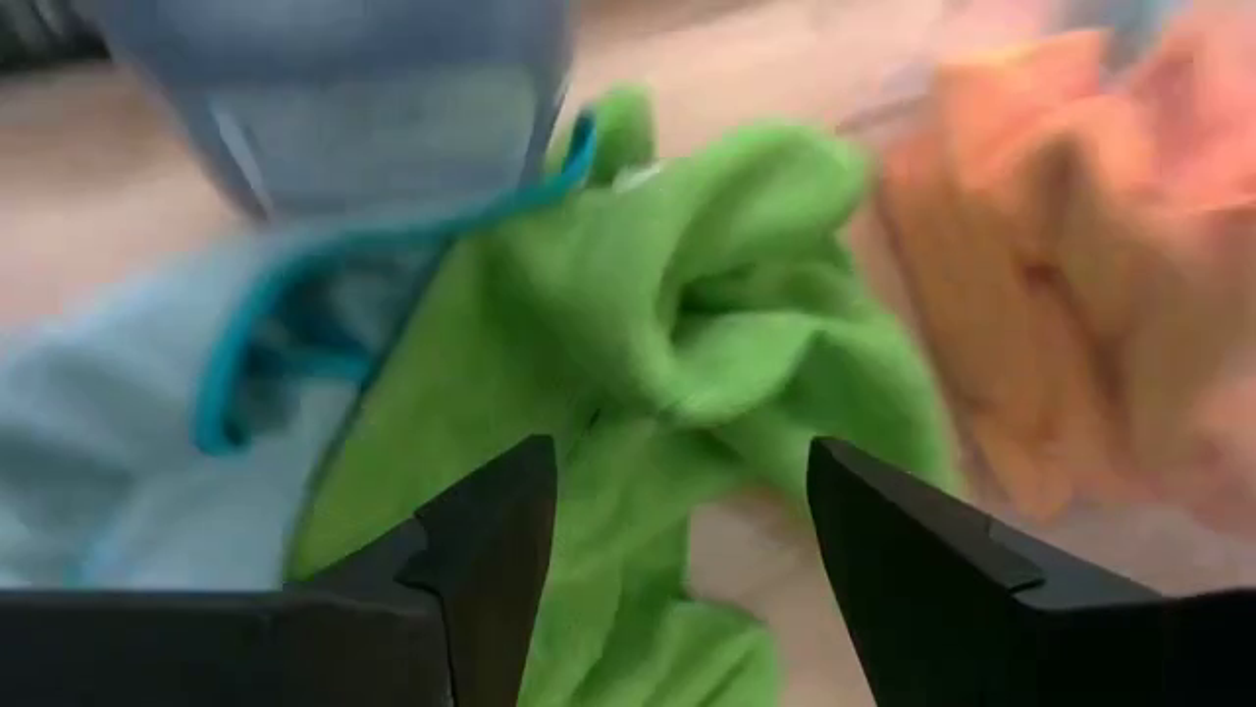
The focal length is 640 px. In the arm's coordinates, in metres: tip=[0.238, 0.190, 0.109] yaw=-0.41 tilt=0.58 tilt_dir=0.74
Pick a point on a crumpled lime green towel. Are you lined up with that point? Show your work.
Crumpled lime green towel: pixel (685, 336)
Going straight down, the gripper lands at: (591, 471)
Offset right in the picture ≈ 0.020 m
Offset up in the picture ≈ 0.036 m
Picture right, in the arm's axes = (cos(yaw), sin(yaw)) = (cos(-0.41), sin(-0.41)) = (0.917, -0.399)
Picture up, in the arm's axes = (-sin(yaw), cos(yaw)) = (0.399, 0.917)
Move = offset right × picture right + offset up × picture up = 0.020 × (0.917, -0.399) + 0.036 × (0.399, 0.917) = (0.033, 0.025) m
New position = tip + move = (0.238, 0.190) + (0.033, 0.025) = (0.271, 0.215) m
Distance to move = √(0.033² + 0.025²) = 0.041 m
Lined up (within 0.02 m)? 0.041 ≥ 0.02, so no
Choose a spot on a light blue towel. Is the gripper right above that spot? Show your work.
Light blue towel: pixel (136, 452)
Going straight down, the gripper lands at: (591, 471)
Offset right in the picture ≈ -0.110 m
Offset up in the picture ≈ 0.004 m
Picture right, in the arm's axes = (cos(yaw), sin(yaw)) = (cos(-0.41), sin(-0.41)) = (0.917, -0.399)
Picture up, in the arm's axes = (-sin(yaw), cos(yaw)) = (0.399, 0.917)
Move = offset right × picture right + offset up × picture up = -0.110 × (0.917, -0.399) + 0.004 × (0.399, 0.917) = (-0.099, 0.048) m
New position = tip + move = (0.238, 0.190) + (-0.099, 0.048) = (0.139, 0.238) m
Distance to move = √((-0.099)² + 0.048²) = 0.110 m
Lined up (within 0.02 m)? 0.110 ≥ 0.02, so no
